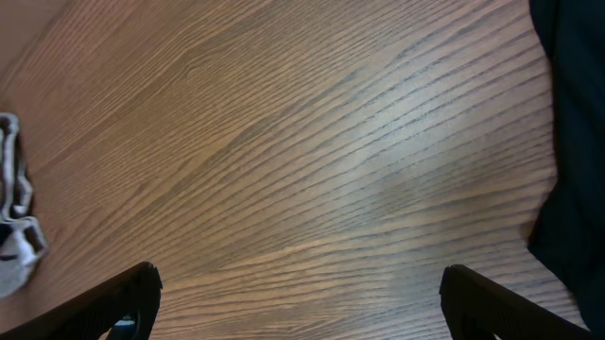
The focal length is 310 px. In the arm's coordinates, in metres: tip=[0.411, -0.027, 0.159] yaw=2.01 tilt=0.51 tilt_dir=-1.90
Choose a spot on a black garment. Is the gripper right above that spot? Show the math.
Black garment: at (568, 237)
Spot straight below the gripper: (378, 195)
Gap right in the picture ≈ 0.120 m
Gap up in the picture ≈ -0.017 m
Picture right, in the arm's axes = (cos(yaw), sin(yaw)) = (cos(2.01), sin(2.01)) = (-0.425, 0.905)
Picture up, in the arm's axes = (-sin(yaw), cos(yaw)) = (-0.905, -0.425)
Move = gap right × picture right + gap up × picture up = 0.120 × (-0.425, 0.905) + (-0.017) × (-0.905, -0.425) = (-0.036, 0.116) m
Goal = tip + move = (0.411, -0.027) + (-0.036, 0.116) = (0.375, 0.089) m
Length of the move = √((-0.036)² + 0.116²) = 0.121 m
Lined up (within 0.02 m)? 0.121 ≥ 0.02, so no
